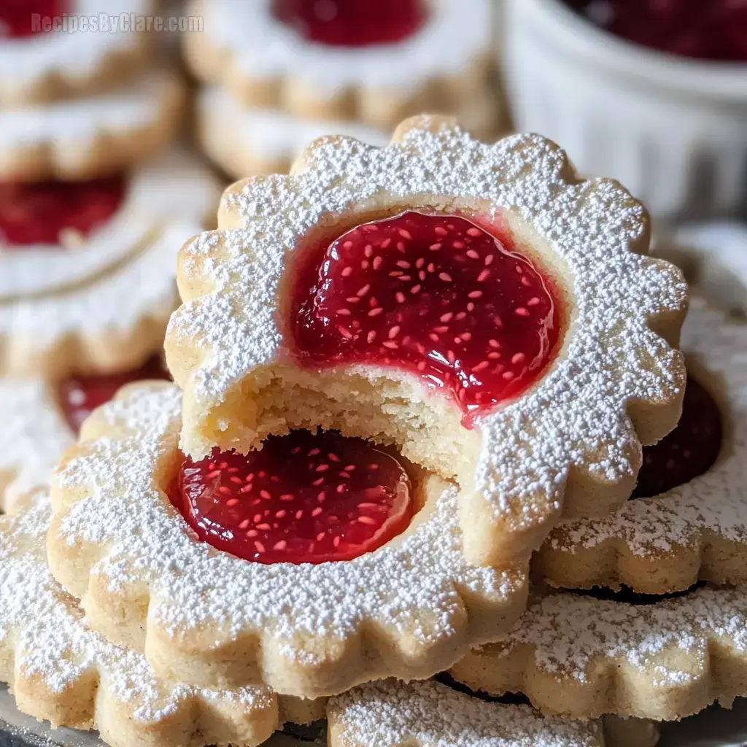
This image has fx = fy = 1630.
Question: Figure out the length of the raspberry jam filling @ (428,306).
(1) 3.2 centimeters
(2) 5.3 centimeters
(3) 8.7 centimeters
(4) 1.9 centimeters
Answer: 1

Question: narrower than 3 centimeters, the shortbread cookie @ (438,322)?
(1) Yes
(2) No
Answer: 2

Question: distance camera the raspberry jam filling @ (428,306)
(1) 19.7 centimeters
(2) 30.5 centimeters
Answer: 1

